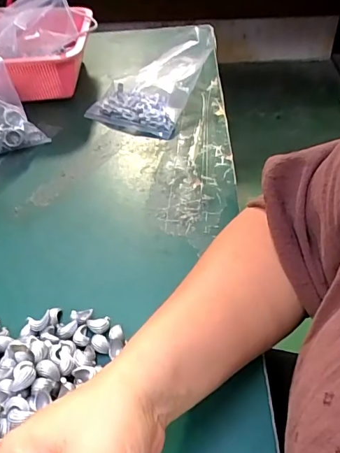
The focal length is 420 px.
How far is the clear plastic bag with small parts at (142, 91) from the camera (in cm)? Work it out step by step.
Opposite edges: (196, 26), (144, 135)
Real size: about 17.9 cm
Apparent size = sqrt((196 - 144)^2 + (135 - 26)^2) = 121 px
Depth = focal length * real size / apparent size = 420 * 17.9 / 121 = 62.1 cm
